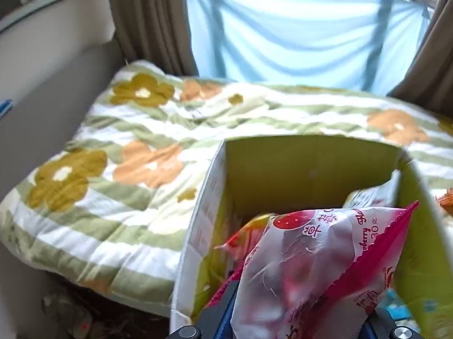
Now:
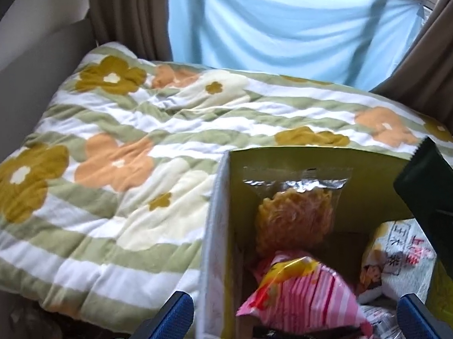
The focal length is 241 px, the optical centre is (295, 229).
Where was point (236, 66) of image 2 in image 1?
[258, 78]
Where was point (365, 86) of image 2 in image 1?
[381, 91]
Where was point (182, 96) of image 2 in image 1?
[208, 108]
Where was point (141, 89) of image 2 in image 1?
[170, 102]
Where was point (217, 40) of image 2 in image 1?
[238, 55]
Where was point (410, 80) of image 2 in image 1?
[422, 81]
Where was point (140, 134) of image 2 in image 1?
[171, 141]
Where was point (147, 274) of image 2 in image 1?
[171, 252]
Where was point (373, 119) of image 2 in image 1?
[385, 121]
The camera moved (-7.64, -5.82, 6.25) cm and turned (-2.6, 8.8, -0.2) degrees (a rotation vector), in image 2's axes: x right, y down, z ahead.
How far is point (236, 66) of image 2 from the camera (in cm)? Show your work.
In image 1: (258, 78)
Lens distortion: too large to triangulate
Depth ≈ 102.9 cm
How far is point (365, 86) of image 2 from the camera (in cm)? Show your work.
In image 1: (381, 91)
Lens distortion: too large to triangulate
Depth ≈ 117.9 cm
